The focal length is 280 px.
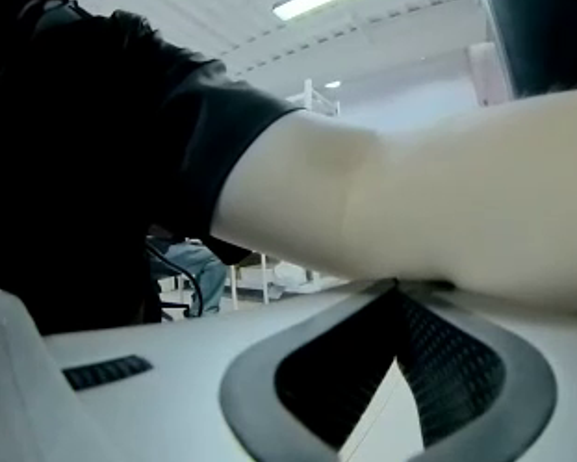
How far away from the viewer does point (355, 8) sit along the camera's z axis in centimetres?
218.2

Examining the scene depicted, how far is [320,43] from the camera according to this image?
285.8 centimetres

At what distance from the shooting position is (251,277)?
8.937ft

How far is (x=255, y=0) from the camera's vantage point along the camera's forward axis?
2.264 m

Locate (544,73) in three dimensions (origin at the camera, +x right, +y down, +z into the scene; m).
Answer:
(0.145, -0.085, 0.097)

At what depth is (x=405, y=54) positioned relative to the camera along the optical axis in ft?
7.736

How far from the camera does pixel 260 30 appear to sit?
8.971ft

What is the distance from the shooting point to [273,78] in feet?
11.209

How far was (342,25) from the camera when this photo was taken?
8.137ft

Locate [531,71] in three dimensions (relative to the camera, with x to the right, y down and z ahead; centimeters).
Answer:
(13.9, -8.8, 10.2)

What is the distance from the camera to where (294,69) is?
10.490ft
